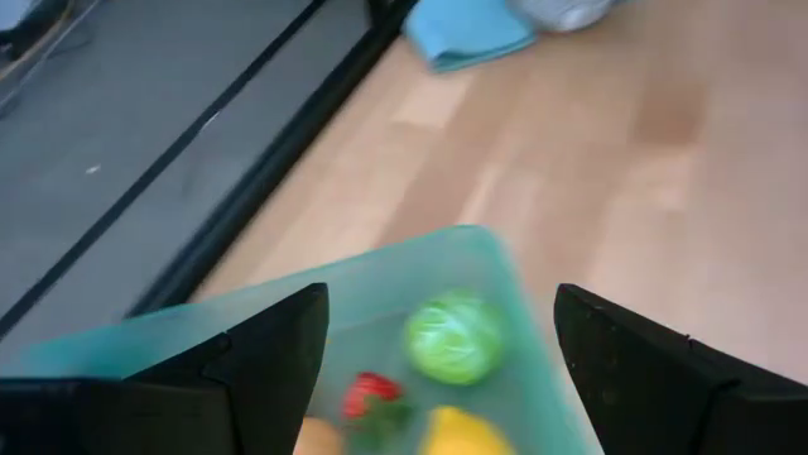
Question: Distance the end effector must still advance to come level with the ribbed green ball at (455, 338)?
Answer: approximately 8.0cm

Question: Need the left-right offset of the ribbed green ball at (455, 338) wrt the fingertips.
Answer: 1.3cm right

